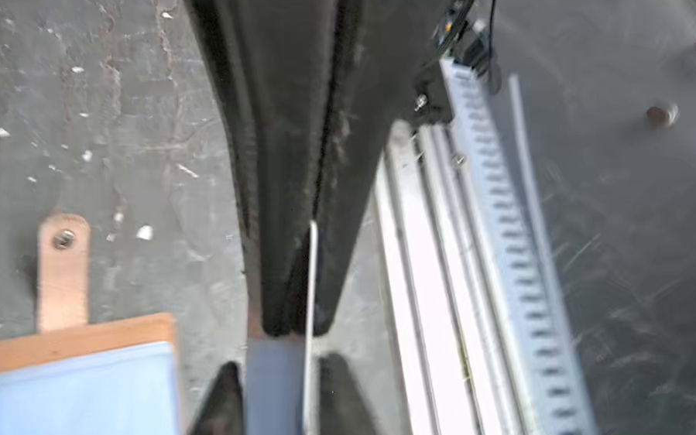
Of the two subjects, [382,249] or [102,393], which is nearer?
[102,393]

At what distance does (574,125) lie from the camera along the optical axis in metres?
0.508

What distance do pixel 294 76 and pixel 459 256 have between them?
1.084 ft

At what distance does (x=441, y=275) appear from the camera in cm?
37.6

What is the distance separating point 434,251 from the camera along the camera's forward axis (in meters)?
0.381

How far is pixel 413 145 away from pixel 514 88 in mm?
146

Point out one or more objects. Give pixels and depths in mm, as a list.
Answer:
- credit card [273, 433]: 90 mm

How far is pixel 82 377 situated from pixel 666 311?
1.378ft

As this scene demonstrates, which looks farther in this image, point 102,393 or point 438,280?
point 438,280

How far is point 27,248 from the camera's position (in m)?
0.259

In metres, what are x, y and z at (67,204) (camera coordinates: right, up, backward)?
(-0.155, 0.007, -0.276)

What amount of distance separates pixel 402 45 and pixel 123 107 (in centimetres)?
28.6

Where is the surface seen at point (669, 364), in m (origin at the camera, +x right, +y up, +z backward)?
(0.224, -0.090, -0.432)

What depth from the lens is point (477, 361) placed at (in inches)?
14.19

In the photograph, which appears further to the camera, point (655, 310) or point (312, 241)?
point (655, 310)

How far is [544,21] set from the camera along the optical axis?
0.566m

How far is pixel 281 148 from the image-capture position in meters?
0.073

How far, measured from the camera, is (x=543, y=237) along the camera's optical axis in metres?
0.429
